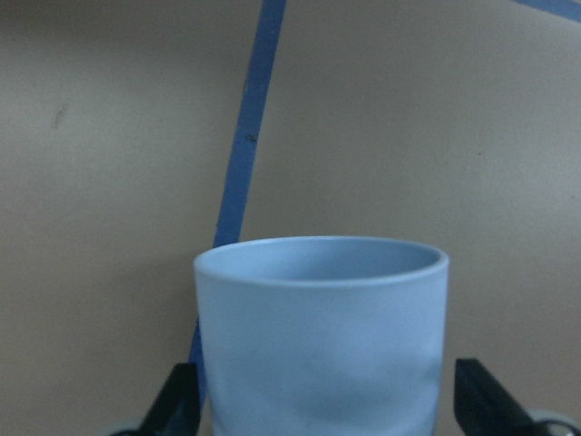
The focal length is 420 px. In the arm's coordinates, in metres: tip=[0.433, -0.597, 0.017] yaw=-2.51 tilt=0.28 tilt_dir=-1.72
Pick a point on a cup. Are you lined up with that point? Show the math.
Cup: pixel (323, 336)
Spot straight below the gripper: (323, 371)
Offset right in the image ~ -0.012 m
Offset up in the image ~ 0.022 m
Image right, in the arm's axes = (cos(yaw), sin(yaw)) = (cos(-2.51), sin(-2.51)) = (-0.807, -0.590)
Image up, in the arm's axes = (-sin(yaw), cos(yaw)) = (0.590, -0.807)
Move = offset right * image right + offset up * image up = -0.012 * (-0.807, -0.590) + 0.022 * (0.590, -0.807) = (0.023, -0.011) m
Goal = tip + move = (0.433, -0.597) + (0.023, -0.011) = (0.456, -0.608) m
Length of the move = sqrt(0.023**2 + (-0.011)**2) = 0.025 m
Lined up (within 0.02 m)? 0.025 >= 0.02, so no
